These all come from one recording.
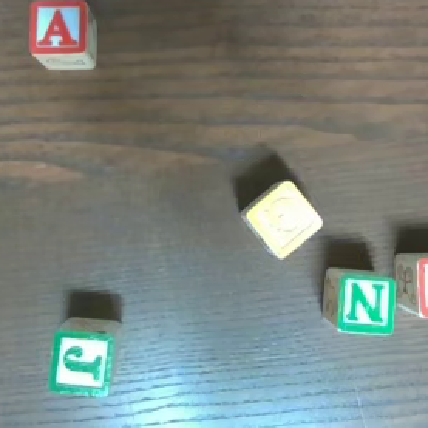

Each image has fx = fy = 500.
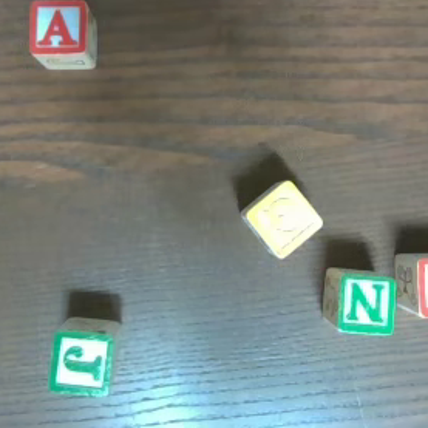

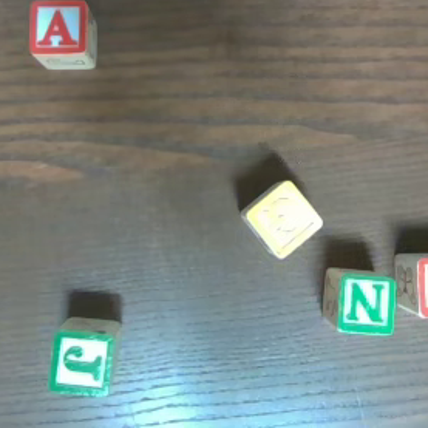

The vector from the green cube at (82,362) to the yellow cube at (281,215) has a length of 0.124 m.
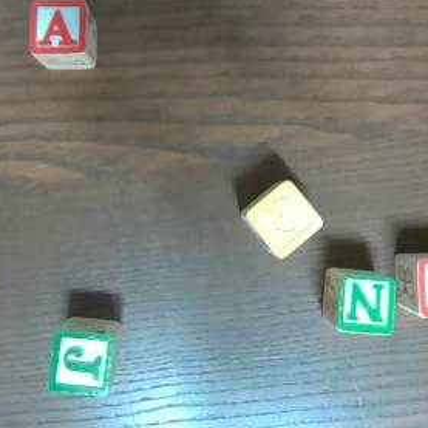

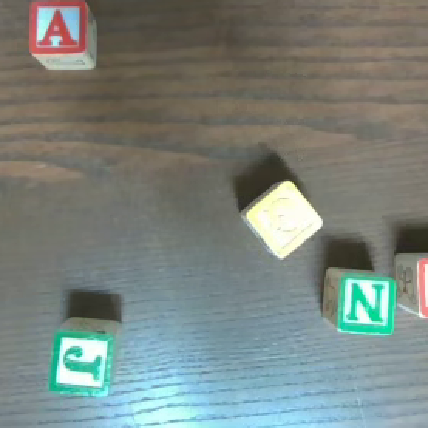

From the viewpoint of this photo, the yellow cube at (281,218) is 0.261 m away.
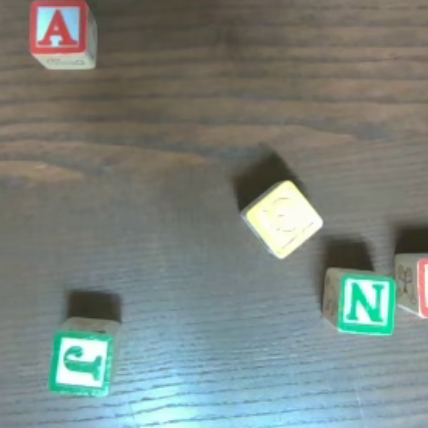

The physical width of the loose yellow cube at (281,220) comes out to 0.032 m.
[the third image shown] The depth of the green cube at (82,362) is 0.248 m.
